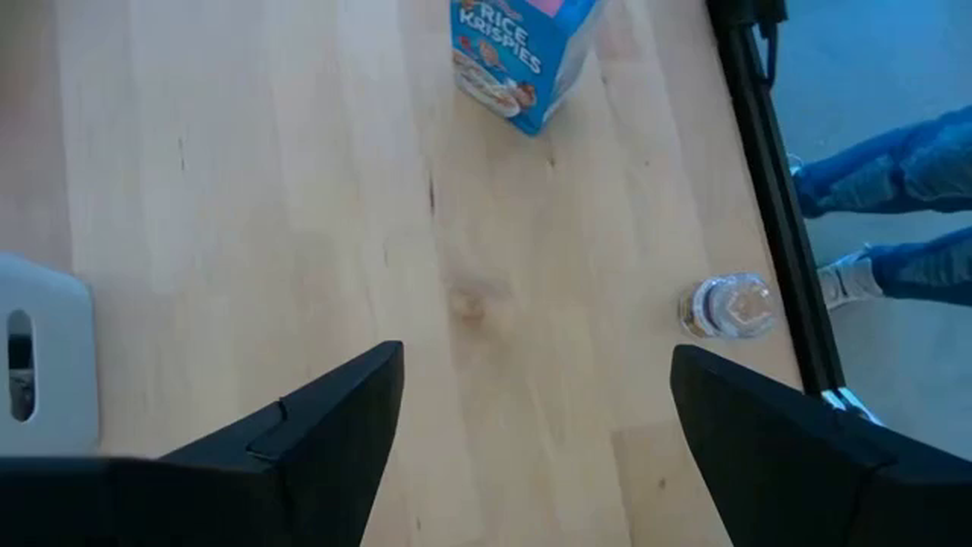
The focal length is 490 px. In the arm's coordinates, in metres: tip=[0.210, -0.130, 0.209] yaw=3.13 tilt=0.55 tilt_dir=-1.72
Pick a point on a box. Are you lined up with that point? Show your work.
Box: pixel (521, 38)
Where the gripper would land: (478, 371)
Gap right in the image ~ 0.016 m
Gap up in the image ~ 0.171 m
Image right, in the arm's axes = (cos(yaw), sin(yaw)) = (cos(3.13), sin(3.13)) = (-1.000, 0.012)
Image up, in the arm's axes = (-sin(yaw), cos(yaw)) = (-0.012, -1.000)
Move = gap right * image right + gap up * image up = 0.016 * (-1.000, 0.012) + 0.171 * (-0.012, -1.000) = (-0.018, -0.171) m
New position = tip + move = (0.210, -0.130) + (-0.018, -0.171) = (0.192, -0.301) m
Length of the move = sqrt((-0.018)**2 + (-0.171)**2) = 0.172 m
Lined up (within 0.02 m)? 0.172 >= 0.02, so no
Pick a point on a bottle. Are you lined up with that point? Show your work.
Bottle: pixel (726, 306)
Where the gripper would land: (478, 371)
Gap right in the image ~ 0.142 m
Gap up in the image ~ 0.037 m
Image right, in the arm's axes = (cos(yaw), sin(yaw)) = (cos(3.13), sin(3.13)) = (-1.000, 0.012)
Image up, in the arm's axes = (-sin(yaw), cos(yaw)) = (-0.012, -1.000)
Move = gap right * image right + gap up * image up = 0.142 * (-1.000, 0.012) + 0.037 * (-0.012, -1.000) = (-0.142, -0.035) m
New position = tip + move = (0.210, -0.130) + (-0.142, -0.035) = (0.068, -0.165) m
Length of the move = sqrt((-0.142)**2 + (-0.035)**2) = 0.146 m
Lined up (within 0.02 m)? 0.146 >= 0.02, so no
